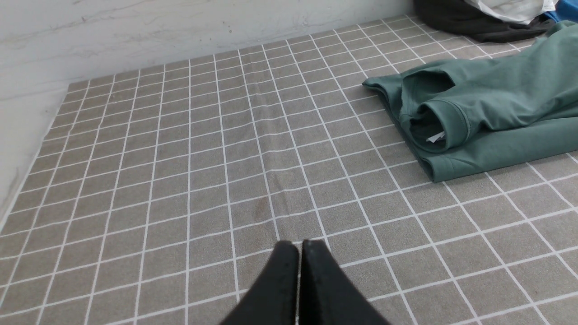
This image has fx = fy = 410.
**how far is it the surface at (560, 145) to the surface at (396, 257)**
Approximately 231mm

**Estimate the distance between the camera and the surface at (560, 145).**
Approximately 447mm

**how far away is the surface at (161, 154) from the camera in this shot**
Approximately 570mm

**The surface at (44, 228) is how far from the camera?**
Approximately 489mm

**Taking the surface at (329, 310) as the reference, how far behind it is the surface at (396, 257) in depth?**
Approximately 308mm

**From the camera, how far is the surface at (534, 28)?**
Approximately 654mm

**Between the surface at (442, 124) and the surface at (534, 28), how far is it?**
Approximately 347mm

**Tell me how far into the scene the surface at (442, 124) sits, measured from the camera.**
Approximately 452mm

